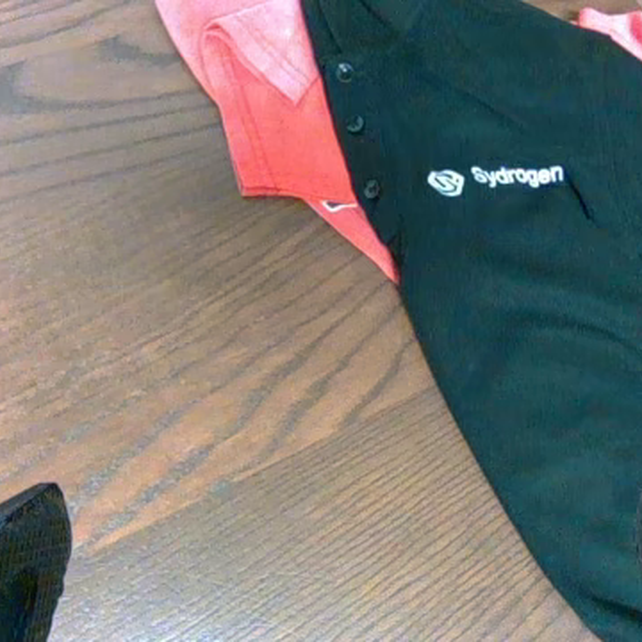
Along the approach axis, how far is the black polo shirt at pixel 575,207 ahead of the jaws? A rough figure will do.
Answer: About 0.28 meters.
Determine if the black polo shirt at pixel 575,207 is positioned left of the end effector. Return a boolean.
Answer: False
